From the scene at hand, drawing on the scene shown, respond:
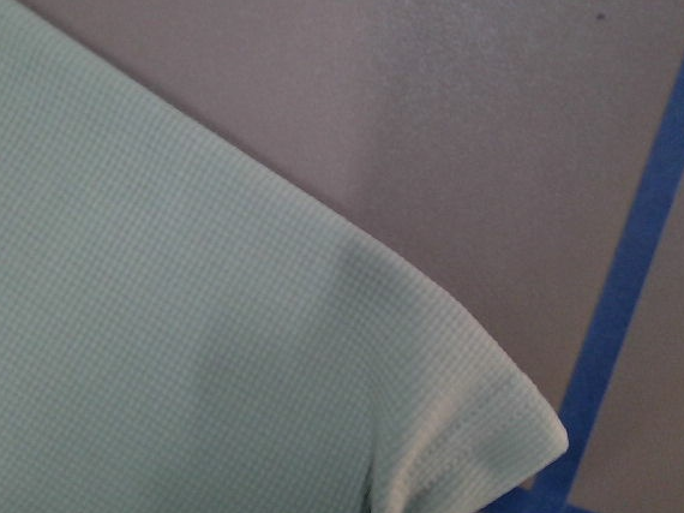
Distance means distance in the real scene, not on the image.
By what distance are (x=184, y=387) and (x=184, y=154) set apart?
0.063 meters

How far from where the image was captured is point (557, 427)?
13.9 cm

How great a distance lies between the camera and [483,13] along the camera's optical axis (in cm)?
14.8

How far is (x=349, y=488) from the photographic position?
146 mm

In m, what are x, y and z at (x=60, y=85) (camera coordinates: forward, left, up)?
(0.152, 0.076, 0.046)

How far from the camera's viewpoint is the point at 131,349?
0.495 ft

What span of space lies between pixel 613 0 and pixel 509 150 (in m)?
0.049

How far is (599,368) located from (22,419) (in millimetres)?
157

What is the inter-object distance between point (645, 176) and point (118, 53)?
5.75 inches

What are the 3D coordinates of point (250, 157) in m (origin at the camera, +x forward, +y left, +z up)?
(0.150, 0.025, 0.027)

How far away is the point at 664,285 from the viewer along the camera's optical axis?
0.485 feet

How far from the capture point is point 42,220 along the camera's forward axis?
15.3 centimetres

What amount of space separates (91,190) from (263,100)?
0.053 meters

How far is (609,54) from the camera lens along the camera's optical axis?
14.7 cm

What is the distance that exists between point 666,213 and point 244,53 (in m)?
0.122

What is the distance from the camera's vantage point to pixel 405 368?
141 mm

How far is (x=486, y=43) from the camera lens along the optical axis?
14.8cm

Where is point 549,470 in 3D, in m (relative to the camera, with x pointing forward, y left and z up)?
(0.149, -0.056, -0.058)
